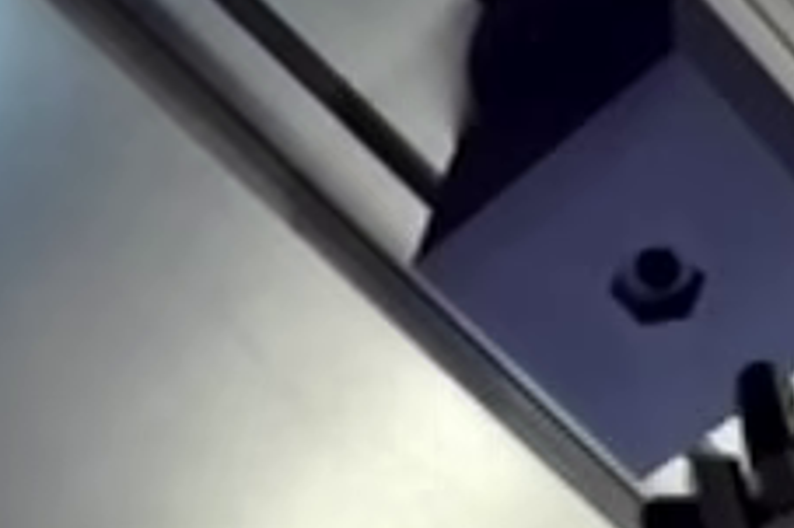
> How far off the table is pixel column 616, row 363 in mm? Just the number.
64
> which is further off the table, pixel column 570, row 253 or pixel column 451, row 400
pixel column 570, row 253
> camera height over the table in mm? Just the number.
317
